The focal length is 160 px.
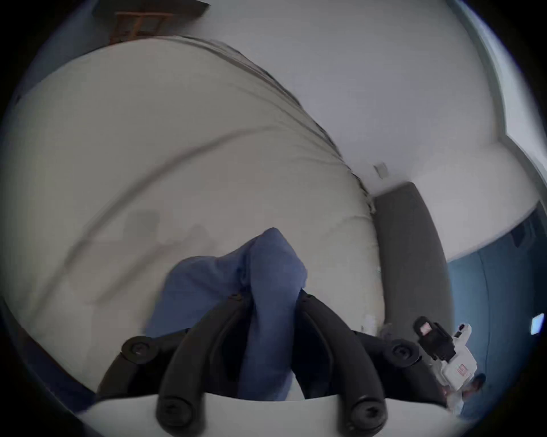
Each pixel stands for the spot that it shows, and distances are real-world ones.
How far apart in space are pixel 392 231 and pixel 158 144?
4.812 ft

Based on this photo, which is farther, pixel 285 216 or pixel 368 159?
pixel 368 159

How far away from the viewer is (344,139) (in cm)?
109.7

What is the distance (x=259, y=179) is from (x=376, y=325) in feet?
3.25

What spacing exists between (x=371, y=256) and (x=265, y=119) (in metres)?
0.98

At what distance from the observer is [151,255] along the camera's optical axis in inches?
7.15

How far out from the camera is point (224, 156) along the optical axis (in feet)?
1.11

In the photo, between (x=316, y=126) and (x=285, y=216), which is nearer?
(x=285, y=216)

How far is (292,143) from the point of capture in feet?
1.99

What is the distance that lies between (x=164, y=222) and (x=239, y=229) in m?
0.14

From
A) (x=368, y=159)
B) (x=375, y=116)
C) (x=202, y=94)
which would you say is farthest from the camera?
(x=368, y=159)

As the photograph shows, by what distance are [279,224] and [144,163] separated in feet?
1.05

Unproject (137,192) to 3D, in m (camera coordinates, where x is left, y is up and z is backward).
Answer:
(0.208, 0.041, -0.189)

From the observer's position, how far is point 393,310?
74.1 cm

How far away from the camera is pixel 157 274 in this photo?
179 mm

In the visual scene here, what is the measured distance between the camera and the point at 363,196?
1.29m

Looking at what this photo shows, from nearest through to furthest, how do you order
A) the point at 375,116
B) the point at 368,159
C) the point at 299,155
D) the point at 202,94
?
the point at 202,94, the point at 299,155, the point at 375,116, the point at 368,159

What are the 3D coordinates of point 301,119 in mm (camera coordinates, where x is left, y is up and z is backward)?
(-166, 594, -835)

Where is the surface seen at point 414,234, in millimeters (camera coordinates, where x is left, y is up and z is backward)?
(-1060, -113, -908)

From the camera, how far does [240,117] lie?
43.1 cm

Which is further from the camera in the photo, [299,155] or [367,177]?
[367,177]

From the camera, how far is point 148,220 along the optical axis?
0.19 m

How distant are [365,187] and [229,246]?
150.8 centimetres
